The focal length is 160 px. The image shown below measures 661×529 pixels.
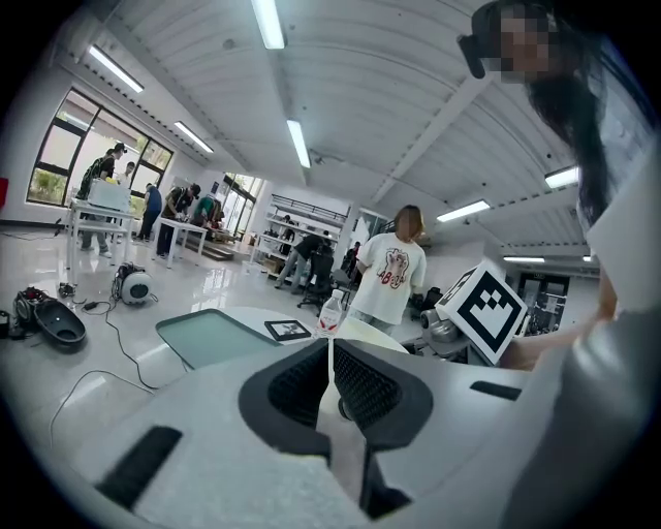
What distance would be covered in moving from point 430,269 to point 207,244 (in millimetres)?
7001

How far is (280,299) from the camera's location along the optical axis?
261.5 centimetres

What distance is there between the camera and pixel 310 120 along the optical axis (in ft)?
6.06

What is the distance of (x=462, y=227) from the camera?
3.34 metres

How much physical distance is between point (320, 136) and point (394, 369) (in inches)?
119.89

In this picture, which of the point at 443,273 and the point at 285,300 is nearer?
the point at 285,300

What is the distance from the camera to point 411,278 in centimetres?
104.5

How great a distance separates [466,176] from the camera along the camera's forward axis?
179.3cm

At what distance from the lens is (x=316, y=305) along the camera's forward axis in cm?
276.7

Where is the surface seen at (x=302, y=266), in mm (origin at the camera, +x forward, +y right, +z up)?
(3049, -581, -47)

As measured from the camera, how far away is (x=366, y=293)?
1058 mm

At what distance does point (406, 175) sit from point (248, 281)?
11.986ft

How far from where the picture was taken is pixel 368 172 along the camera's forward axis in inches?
109.81

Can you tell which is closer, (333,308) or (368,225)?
(333,308)

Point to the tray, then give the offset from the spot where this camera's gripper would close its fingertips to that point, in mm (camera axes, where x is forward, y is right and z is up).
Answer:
(213, 337), offset (246, -342, -155)

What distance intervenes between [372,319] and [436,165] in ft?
8.19

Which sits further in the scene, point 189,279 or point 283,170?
point 283,170

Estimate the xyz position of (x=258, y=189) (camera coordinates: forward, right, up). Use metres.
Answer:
(4.901, -2.556, 2.609)
